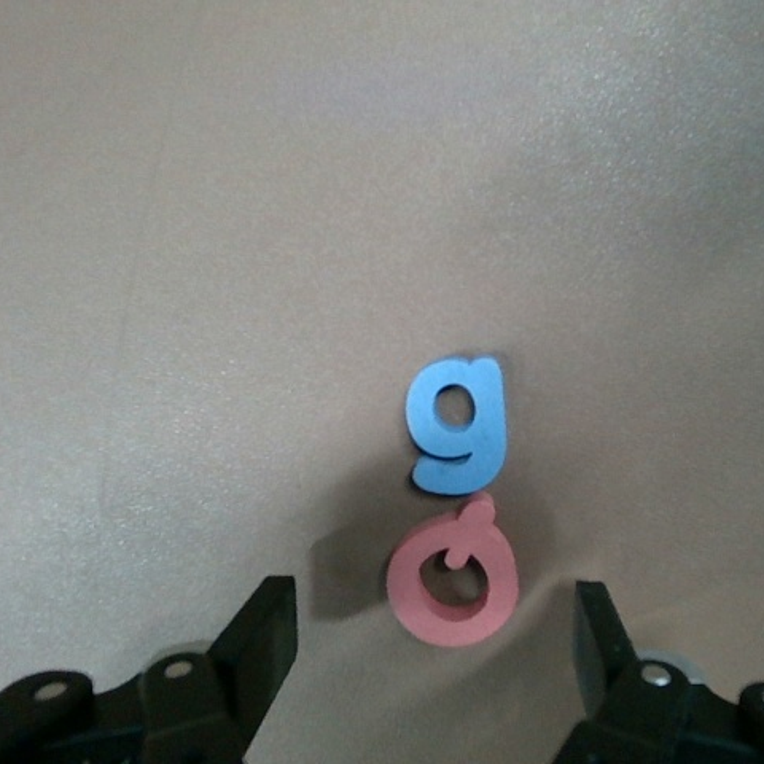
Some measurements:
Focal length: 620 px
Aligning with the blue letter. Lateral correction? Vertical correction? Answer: Needs 0.9 centimeters right and 4.7 centimeters up to point at the blue letter.
